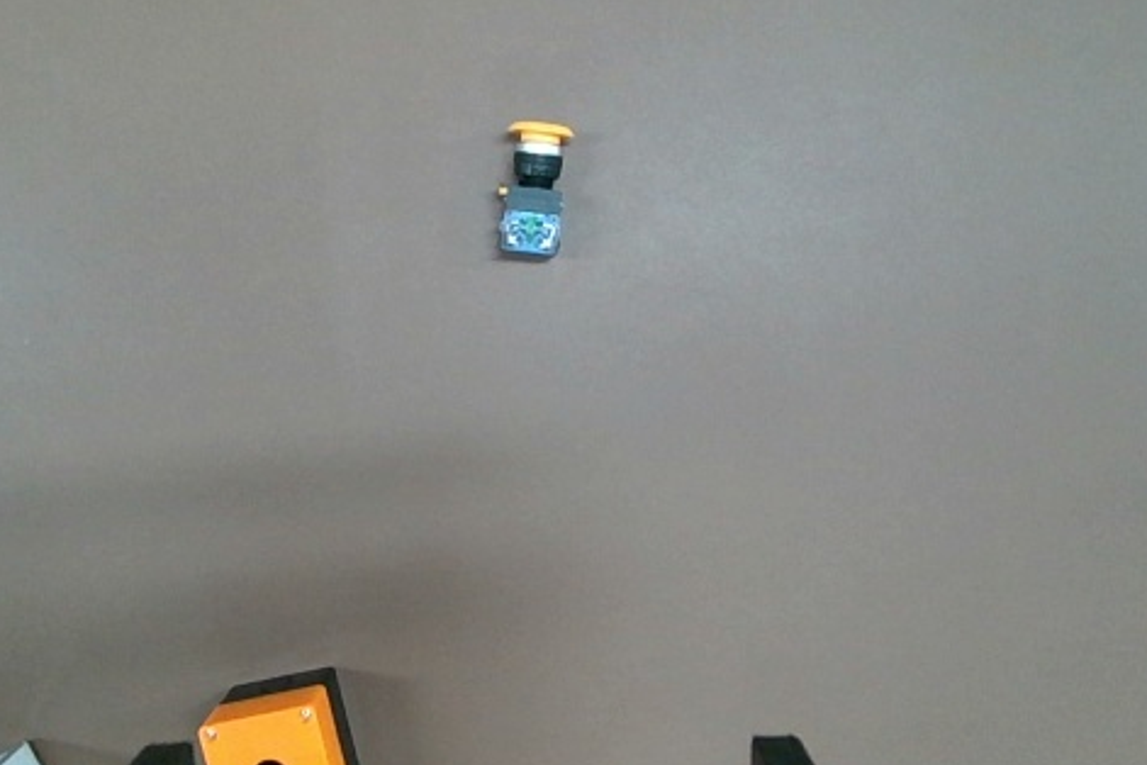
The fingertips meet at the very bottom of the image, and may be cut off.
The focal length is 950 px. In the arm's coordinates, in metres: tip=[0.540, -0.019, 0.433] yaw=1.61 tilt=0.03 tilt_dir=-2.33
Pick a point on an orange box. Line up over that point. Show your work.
Orange box: pixel (278, 751)
Where the gripper would land: (529, 442)
Offset right in the picture ≈ -0.152 m
Offset up in the picture ≈ -0.176 m
Picture right, in the arm's axes = (cos(yaw), sin(yaw)) = (cos(1.61), sin(1.61)) = (-0.039, 0.999)
Picture up, in the arm's axes = (-sin(yaw), cos(yaw)) = (-0.999, -0.039)
Move = offset right × picture right + offset up × picture up = -0.152 × (-0.039, 0.999) + (-0.176) × (-0.999, -0.039) = (0.182, -0.145) m
Goal = tip + move = (0.540, -0.019) + (0.182, -0.145) = (0.722, -0.164) m
Length of the move = √(0.182² + (-0.145)²) = 0.233 m
Lined up already (within 0.02 m)? 0.233 ≥ 0.02, so no
